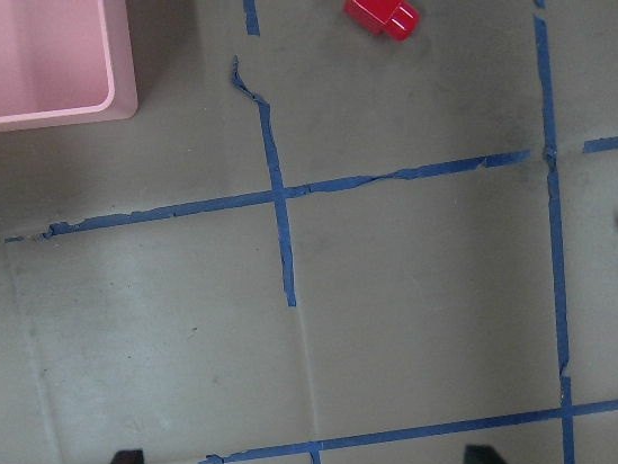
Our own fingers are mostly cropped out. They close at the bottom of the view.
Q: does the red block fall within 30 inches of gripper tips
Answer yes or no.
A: Yes
